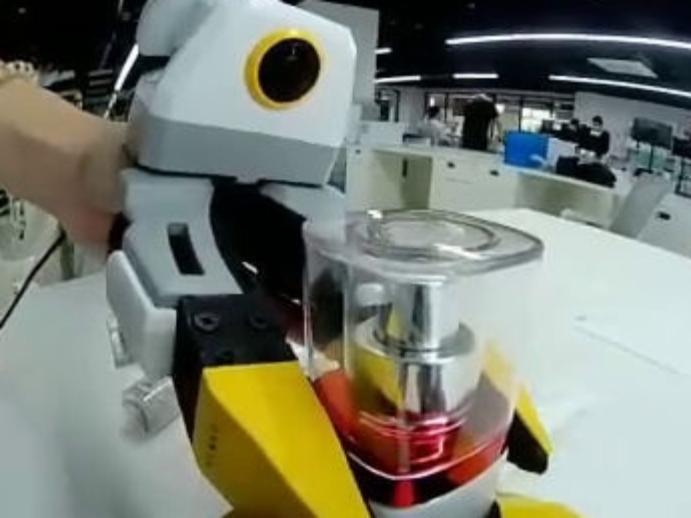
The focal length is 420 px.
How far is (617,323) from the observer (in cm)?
41.1

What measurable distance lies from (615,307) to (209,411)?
0.529m

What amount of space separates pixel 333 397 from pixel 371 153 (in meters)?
3.857

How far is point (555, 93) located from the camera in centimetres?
527.6

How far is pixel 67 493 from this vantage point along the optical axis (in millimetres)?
191

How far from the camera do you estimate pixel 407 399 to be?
7.2 centimetres

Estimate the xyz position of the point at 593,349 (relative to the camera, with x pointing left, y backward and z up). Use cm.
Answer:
(-24.3, -35.8, -8.5)

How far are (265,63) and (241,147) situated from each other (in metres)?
0.029

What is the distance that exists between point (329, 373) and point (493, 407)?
0.034 meters

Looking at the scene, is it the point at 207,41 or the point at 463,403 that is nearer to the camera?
the point at 463,403

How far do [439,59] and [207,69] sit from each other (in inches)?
244.78

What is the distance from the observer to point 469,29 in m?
5.052

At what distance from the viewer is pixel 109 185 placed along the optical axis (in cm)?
15.0

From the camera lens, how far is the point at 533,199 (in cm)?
267.7

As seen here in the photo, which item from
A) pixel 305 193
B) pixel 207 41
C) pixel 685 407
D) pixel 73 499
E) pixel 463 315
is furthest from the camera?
pixel 685 407

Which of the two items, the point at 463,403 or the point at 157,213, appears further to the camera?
the point at 157,213

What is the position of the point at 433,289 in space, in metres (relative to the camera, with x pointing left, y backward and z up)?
(-0.014, -0.067, -0.005)

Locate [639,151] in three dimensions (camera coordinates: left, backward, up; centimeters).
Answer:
(-387.4, -459.3, 161.4)

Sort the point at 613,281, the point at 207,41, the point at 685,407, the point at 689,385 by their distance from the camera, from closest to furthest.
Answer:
the point at 207,41 → the point at 685,407 → the point at 689,385 → the point at 613,281

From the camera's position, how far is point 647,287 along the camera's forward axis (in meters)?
0.527

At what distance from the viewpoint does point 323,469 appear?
0.238 ft

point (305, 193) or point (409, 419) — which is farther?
point (305, 193)

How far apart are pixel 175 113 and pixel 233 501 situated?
110 millimetres
